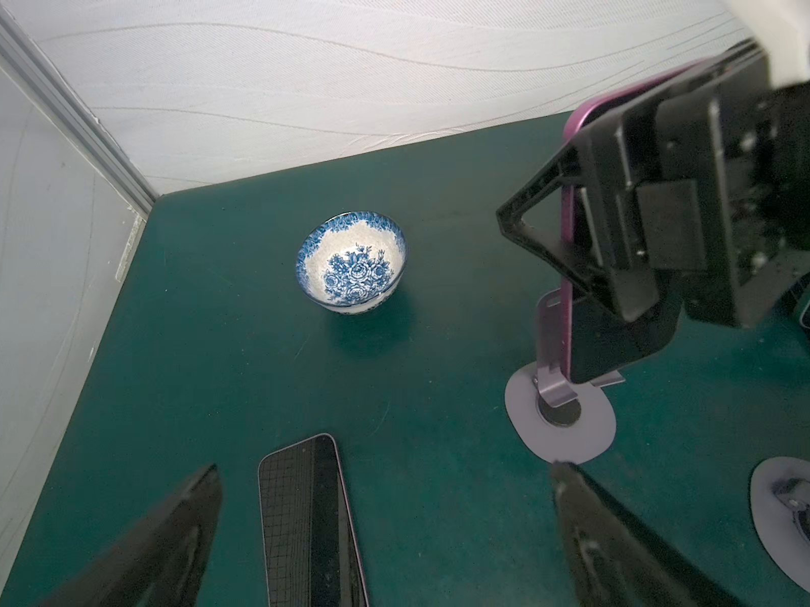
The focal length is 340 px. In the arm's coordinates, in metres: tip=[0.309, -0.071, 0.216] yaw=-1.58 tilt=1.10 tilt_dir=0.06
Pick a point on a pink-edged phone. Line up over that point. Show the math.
Pink-edged phone: at (599, 337)
Going straight down, the gripper lands at: (422, 530)
Error right in the picture ~ 0.109 m
Error up in the picture ~ 0.073 m
Picture right, in the arm's axes = (cos(yaw), sin(yaw)) = (cos(-1.58), sin(-1.58)) = (-0.009, -1.000)
Picture up, in the arm's axes = (-sin(yaw), cos(yaw)) = (1.000, -0.009)
Move = error right * picture right + error up * picture up = 0.109 * (-0.009, -1.000) + 0.073 * (1.000, -0.009) = (0.072, -0.110) m
New position = tip + move = (0.309, -0.071) + (0.072, -0.110) = (0.381, -0.181) m
Distance to move = sqrt(0.072**2 + (-0.110)**2) = 0.131 m
Lined up already (within 0.02 m)? 0.131 >= 0.02, so no
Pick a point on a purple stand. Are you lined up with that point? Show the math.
Purple stand: at (560, 420)
Going straight down, the gripper lands at: (422, 530)
Error right in the picture ~ 0.121 m
Error up in the picture ~ 0.069 m
Picture right, in the arm's axes = (cos(yaw), sin(yaw)) = (cos(-1.58), sin(-1.58)) = (-0.009, -1.000)
Picture up, in the arm's axes = (-sin(yaw), cos(yaw)) = (1.000, -0.009)
Move = error right * picture right + error up * picture up = 0.121 * (-0.009, -1.000) + 0.069 * (1.000, -0.009) = (0.068, -0.122) m
New position = tip + move = (0.309, -0.071) + (0.068, -0.122) = (0.377, -0.193) m
Distance to move = sqrt(0.068**2 + (-0.122)**2) = 0.140 m
Lined up (within 0.02 m)? 0.140 >= 0.02, so no
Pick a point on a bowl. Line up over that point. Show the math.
Bowl: at (351, 263)
Going straight down, the gripper lands at: (422, 530)
Error right in the picture ~ -0.063 m
Error up in the picture ~ 0.247 m
Picture right, in the arm's axes = (cos(yaw), sin(yaw)) = (cos(-1.58), sin(-1.58)) = (-0.009, -1.000)
Picture up, in the arm's axes = (-sin(yaw), cos(yaw)) = (1.000, -0.009)
Move = error right * picture right + error up * picture up = -0.063 * (-0.009, -1.000) + 0.247 * (1.000, -0.009) = (0.248, 0.061) m
New position = tip + move = (0.309, -0.071) + (0.248, 0.061) = (0.557, -0.010) m
Distance to move = sqrt(0.248**2 + 0.061**2) = 0.255 m
Lined up already (within 0.02 m)? 0.255 >= 0.02, so no
